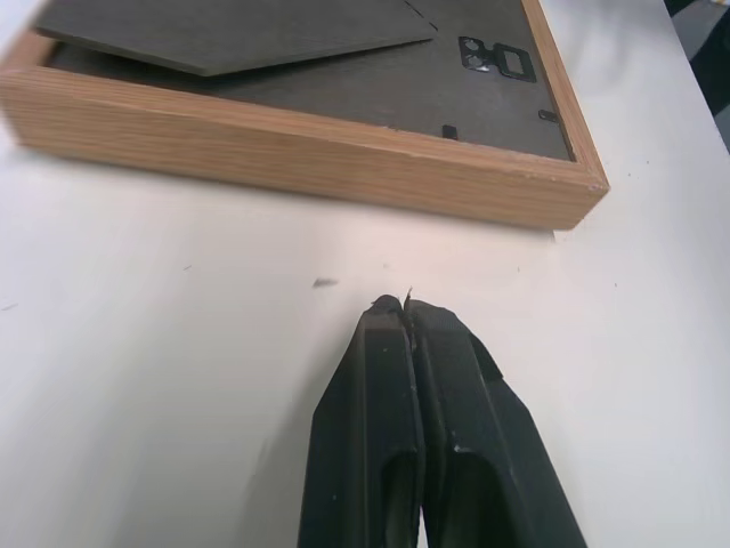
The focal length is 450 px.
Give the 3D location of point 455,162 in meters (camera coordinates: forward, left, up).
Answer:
(0.122, -0.025, 0.031)

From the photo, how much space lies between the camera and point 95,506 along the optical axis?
0.09m

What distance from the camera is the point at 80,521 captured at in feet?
0.28

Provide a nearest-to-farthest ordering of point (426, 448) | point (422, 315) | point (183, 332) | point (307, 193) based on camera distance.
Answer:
point (426, 448), point (422, 315), point (183, 332), point (307, 193)

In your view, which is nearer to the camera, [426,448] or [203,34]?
[426,448]

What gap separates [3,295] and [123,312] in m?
0.03

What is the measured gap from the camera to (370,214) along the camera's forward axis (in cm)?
13.8

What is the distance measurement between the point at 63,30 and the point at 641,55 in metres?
0.25

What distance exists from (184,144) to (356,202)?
5.1cm

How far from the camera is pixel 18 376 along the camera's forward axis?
0.10 metres

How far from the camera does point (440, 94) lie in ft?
0.47

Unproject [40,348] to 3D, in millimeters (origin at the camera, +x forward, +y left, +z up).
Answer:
(100, 73, -16)

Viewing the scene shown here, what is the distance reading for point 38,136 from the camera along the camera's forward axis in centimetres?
11.7

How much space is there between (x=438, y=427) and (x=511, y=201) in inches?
3.64

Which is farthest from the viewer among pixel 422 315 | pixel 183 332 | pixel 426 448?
pixel 183 332

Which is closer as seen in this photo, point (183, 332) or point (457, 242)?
point (183, 332)

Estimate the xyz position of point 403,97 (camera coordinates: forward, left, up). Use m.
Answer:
(0.137, -0.012, 0.055)

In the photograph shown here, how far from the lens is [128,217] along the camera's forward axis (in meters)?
0.12

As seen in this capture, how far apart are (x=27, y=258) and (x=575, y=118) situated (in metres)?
0.17

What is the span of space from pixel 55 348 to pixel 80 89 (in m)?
0.06

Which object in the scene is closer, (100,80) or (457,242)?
(100,80)

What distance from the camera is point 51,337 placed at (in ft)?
0.33

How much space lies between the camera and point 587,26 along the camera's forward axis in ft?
0.74
